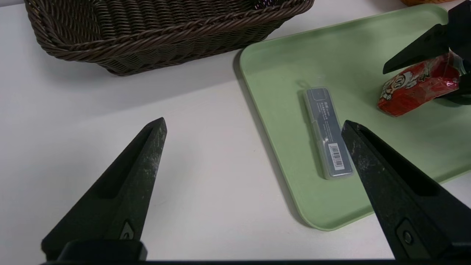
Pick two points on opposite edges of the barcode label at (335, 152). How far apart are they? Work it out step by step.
Physical size ≈ 3.4 cm
Edges: (332, 143), (340, 169)
Apparent size = √((340 - 332)² + (169 - 143)²) = 27 px
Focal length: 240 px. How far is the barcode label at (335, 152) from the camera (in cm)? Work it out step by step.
Depth = focal length × physical size / apparent size = 240 × 3.4 / 27 = 30.2 cm
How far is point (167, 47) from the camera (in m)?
0.266
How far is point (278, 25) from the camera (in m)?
0.311
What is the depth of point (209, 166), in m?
0.296
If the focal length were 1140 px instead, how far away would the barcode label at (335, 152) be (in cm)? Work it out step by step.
Depth = focal length × physical size / apparent size = 1140 × 3.4 / 27 = 143.6 cm
